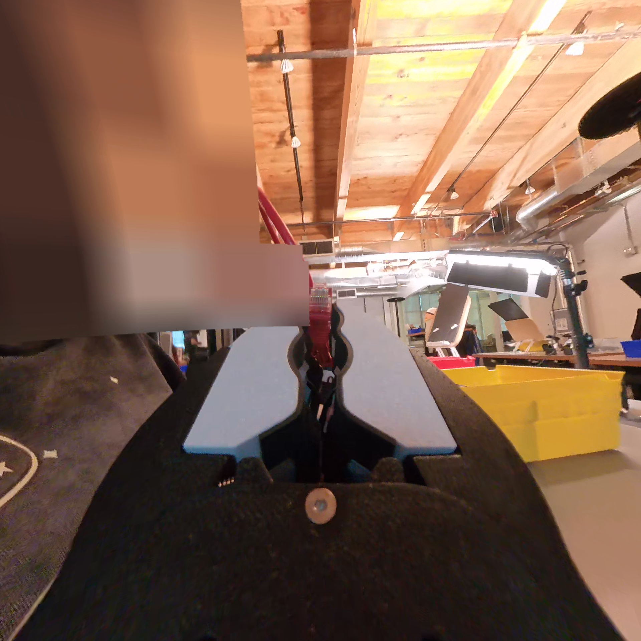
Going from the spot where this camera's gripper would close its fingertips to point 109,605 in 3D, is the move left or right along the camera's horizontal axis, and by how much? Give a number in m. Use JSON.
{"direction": "left", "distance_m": 0.030}

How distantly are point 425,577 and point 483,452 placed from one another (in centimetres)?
3.2

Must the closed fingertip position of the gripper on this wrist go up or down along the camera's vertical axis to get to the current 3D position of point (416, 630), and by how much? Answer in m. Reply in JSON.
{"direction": "down", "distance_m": 0.051}

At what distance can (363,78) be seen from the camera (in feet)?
7.26

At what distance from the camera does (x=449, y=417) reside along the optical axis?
0.234 feet

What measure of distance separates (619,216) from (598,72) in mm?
2629

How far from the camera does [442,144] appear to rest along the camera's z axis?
3309 millimetres

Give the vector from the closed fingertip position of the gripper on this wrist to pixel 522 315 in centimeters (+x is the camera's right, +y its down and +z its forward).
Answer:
(190.9, -3.4, 239.4)

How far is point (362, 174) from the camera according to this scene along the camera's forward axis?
4.01 m

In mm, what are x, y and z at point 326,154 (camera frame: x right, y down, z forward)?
(73, -2192, 3550)

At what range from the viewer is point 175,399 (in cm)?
7.5

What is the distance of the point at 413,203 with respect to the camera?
433.9cm

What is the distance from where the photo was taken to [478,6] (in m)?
2.09

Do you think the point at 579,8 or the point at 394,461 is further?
the point at 579,8

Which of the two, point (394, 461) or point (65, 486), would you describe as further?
point (65, 486)

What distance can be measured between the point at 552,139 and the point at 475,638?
4.71m

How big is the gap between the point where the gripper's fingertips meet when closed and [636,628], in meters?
0.25

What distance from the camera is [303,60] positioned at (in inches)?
94.43

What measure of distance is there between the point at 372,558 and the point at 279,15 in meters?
3.15

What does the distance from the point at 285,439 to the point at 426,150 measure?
4.46 meters

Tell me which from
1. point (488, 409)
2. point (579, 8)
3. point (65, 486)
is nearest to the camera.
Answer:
point (65, 486)

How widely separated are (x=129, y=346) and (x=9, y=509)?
184 mm

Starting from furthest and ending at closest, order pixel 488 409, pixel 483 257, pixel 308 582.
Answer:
pixel 483 257 > pixel 488 409 > pixel 308 582

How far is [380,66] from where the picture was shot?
2.48m

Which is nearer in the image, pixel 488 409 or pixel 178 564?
pixel 178 564

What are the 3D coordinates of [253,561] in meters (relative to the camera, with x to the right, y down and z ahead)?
(-0.011, 0.039, 0.043)

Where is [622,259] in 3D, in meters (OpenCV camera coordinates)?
(4.692, -0.940, 4.174)
